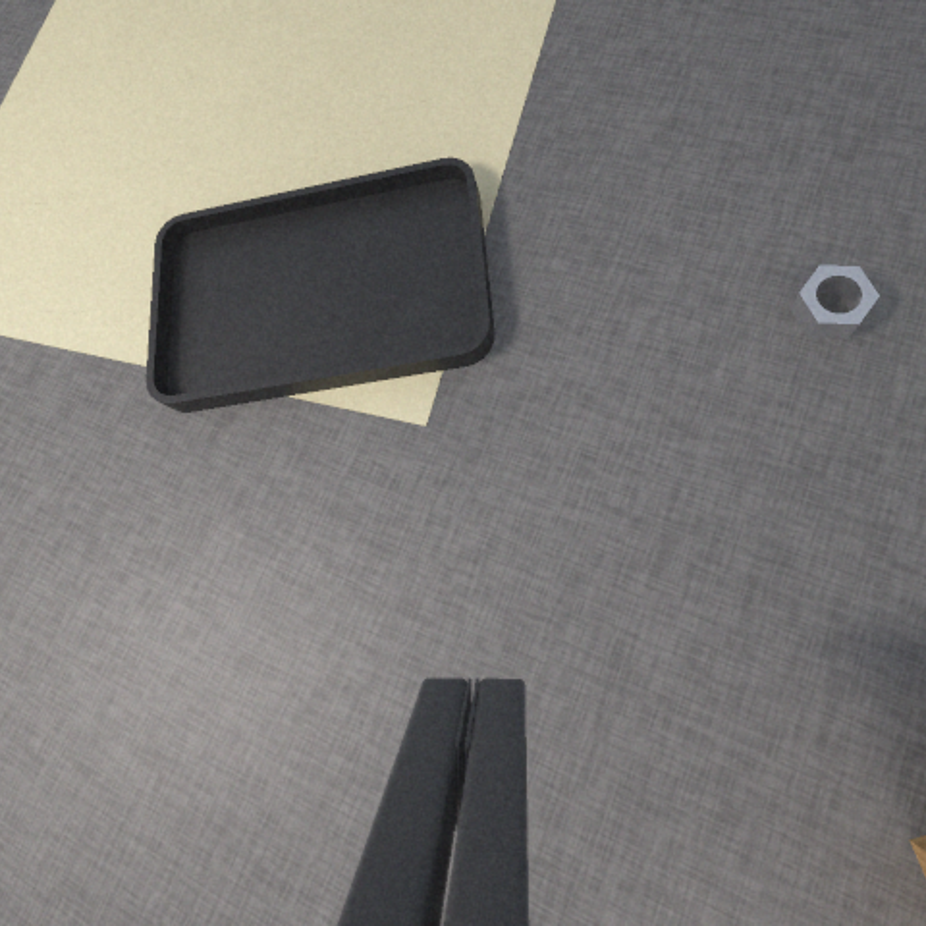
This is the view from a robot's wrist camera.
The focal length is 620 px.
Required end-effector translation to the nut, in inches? 5.6 in to the right, 4.4 in up, 5.5 in forward.
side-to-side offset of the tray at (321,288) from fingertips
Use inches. 3.4 in to the left.
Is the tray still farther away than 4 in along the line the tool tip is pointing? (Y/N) Y.
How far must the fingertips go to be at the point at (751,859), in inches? 5.9 in.
